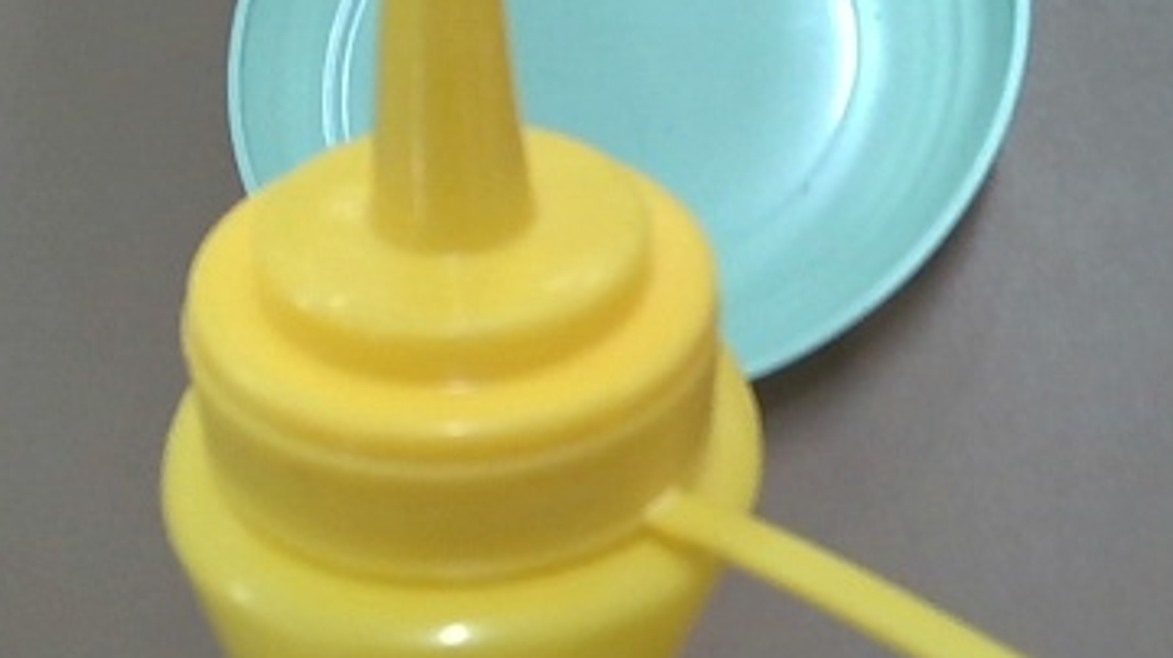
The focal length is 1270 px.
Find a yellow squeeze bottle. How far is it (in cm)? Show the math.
Position in the image: (457, 356)
Opposite edges: (182, 318), (643, 515)
Span in pixels = sqrt((643 - 182)^2 + (515 - 318)^2) = 501 px
Real span ≈ 3.5 cm
Distance from the camera = focal length * real span / span in pixels = 1270 * 3.5 / 501 = 8.9 cm
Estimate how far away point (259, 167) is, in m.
0.318
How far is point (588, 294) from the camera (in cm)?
8.2
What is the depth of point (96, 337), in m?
0.342
